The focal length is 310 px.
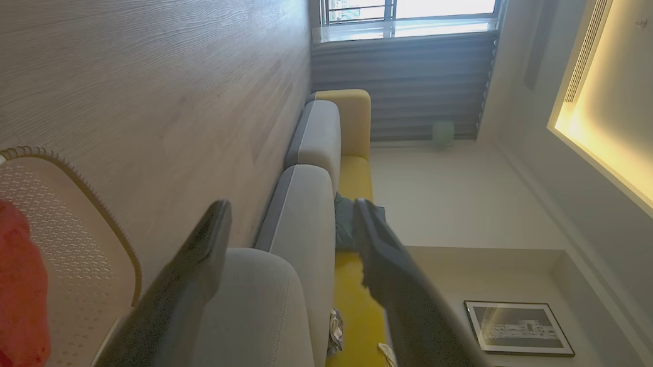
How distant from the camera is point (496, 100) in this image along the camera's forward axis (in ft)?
11.595

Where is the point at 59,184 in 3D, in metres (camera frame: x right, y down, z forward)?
(-0.323, 0.001, 0.341)

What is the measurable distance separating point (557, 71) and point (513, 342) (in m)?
2.335

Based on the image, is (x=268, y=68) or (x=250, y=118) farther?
(x=268, y=68)

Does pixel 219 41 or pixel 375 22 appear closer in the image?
pixel 219 41

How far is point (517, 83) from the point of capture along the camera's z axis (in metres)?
3.408

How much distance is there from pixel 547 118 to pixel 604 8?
38.08 inches

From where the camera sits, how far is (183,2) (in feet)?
2.653

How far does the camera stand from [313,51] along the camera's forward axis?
3330 mm

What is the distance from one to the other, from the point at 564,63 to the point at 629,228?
58.08 inches

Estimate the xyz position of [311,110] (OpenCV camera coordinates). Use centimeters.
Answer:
(-13.3, -60.8, 255.3)

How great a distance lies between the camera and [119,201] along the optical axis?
59.3 centimetres

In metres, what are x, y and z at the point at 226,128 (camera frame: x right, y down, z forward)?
(-0.377, -0.206, 1.131)

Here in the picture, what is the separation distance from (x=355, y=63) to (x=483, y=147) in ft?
5.963

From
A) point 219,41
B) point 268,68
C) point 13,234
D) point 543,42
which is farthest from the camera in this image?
point 543,42

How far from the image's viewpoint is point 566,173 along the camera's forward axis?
2796 mm

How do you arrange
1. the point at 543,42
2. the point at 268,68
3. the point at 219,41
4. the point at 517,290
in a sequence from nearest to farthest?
the point at 219,41
the point at 268,68
the point at 517,290
the point at 543,42

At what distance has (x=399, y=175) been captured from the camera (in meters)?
3.317

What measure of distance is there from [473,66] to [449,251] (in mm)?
2100

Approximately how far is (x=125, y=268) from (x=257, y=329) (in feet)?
0.925

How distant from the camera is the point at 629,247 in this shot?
7.201 feet

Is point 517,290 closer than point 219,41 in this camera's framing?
No

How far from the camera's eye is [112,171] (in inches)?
22.43
